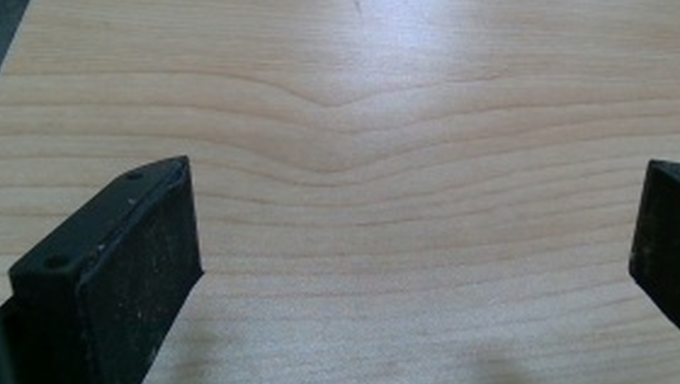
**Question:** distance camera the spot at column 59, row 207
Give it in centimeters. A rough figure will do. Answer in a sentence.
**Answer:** The camera sees the spot at column 59, row 207 at a depth of 13 centimeters.

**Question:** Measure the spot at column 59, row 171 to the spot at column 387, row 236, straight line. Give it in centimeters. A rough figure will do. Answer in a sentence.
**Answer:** The spot at column 59, row 171 and the spot at column 387, row 236 are 8 centimeters apart.

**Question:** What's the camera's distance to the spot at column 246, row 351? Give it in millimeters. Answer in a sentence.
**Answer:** From where the picture was taken, the spot at column 246, row 351 is about 112 millimeters away.

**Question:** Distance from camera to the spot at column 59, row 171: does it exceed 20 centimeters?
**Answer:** no

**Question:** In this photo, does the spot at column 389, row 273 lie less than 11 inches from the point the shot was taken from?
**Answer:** yes

